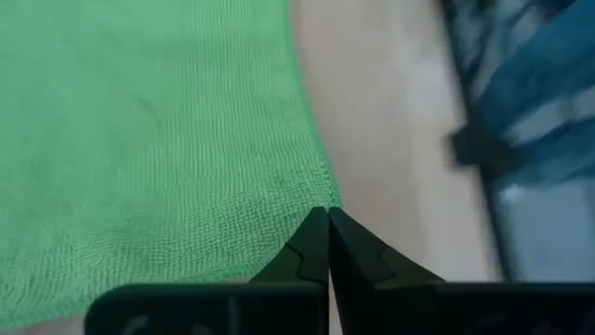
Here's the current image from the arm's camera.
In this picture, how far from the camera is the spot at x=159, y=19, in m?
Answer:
0.159 m
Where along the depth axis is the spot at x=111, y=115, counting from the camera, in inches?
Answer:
5.6 in
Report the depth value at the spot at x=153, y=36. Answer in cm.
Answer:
15.5 cm
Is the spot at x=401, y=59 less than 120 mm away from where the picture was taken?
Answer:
No
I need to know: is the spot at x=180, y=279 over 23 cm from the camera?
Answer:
No
